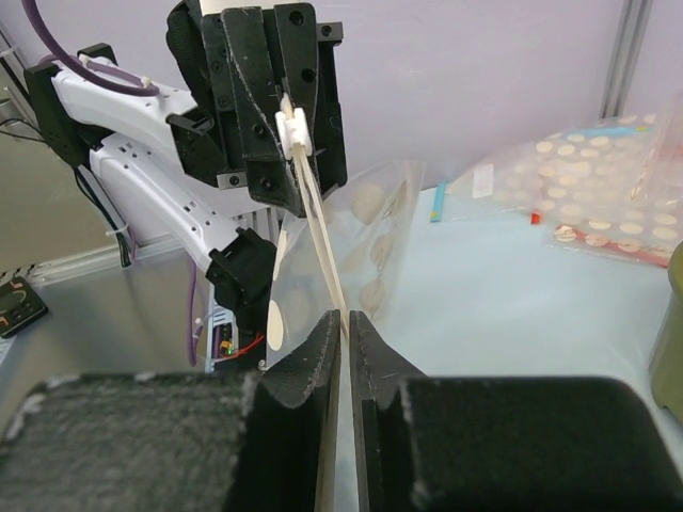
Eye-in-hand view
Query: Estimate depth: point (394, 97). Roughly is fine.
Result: I'd estimate 76 cm.
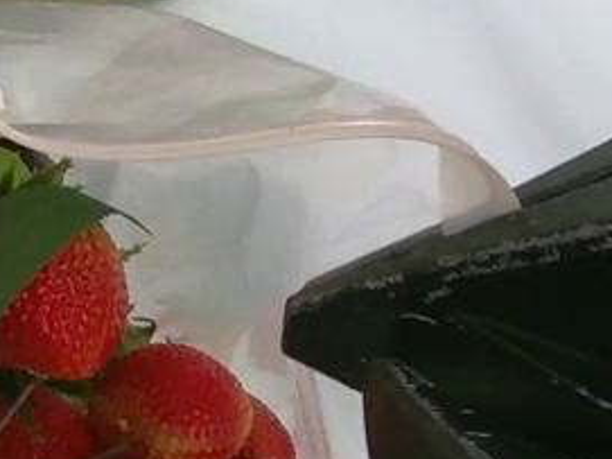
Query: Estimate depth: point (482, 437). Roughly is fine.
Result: I'd estimate 11 cm.
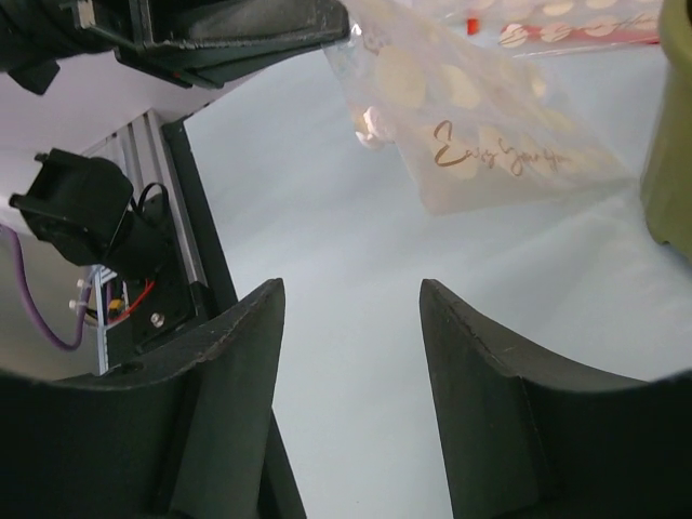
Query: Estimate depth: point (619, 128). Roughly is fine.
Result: I'd estimate 41 cm.
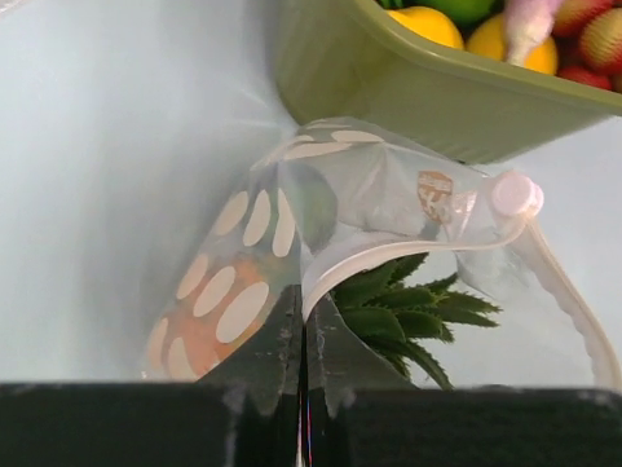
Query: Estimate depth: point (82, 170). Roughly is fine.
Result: I'd estimate 35 cm.
